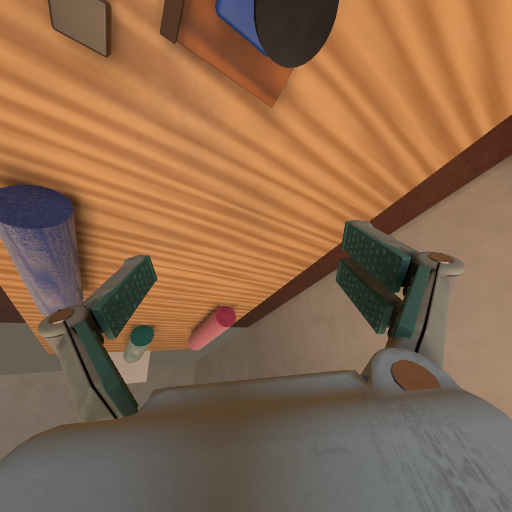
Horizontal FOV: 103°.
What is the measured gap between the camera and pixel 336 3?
0.143 metres

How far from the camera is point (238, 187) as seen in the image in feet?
1.682

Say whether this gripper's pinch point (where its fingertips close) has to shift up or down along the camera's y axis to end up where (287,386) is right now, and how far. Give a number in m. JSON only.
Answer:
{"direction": "down", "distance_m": 0.023}

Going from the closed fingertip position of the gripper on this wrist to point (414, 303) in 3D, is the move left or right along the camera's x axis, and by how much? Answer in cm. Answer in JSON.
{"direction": "right", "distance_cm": 5.0}

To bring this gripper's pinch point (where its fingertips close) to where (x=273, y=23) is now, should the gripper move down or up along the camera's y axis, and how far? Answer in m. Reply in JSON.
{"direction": "up", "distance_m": 0.172}

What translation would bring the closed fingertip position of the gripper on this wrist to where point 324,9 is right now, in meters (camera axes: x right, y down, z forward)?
(0.054, -0.180, 0.014)

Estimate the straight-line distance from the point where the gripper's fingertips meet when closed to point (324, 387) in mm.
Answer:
96

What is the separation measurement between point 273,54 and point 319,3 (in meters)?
0.040

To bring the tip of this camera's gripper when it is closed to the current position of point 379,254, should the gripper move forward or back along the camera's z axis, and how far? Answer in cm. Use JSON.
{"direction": "back", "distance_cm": 3.6}

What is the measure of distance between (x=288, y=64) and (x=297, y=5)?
31 mm

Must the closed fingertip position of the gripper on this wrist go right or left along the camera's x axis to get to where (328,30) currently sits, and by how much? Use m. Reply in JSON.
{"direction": "right", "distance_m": 0.060}

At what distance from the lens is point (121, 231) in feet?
1.883

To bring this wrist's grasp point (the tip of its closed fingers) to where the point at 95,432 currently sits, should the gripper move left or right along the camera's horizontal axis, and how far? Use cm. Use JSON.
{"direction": "left", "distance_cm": 2.0}

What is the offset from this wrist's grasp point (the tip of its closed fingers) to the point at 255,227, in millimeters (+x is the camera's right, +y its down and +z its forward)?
(3, -94, 513)

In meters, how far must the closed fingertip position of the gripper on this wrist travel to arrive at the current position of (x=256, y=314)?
3.649

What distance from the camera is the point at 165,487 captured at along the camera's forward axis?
2.5cm

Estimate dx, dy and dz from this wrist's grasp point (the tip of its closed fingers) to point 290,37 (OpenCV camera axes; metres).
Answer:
(0.031, -0.170, 0.023)

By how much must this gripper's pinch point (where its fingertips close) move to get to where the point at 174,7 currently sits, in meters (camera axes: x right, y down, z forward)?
(-0.096, -0.310, 0.118)

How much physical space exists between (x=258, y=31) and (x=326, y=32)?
53 mm

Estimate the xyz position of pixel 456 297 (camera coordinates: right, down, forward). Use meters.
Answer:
(1.619, 0.335, 1.624)
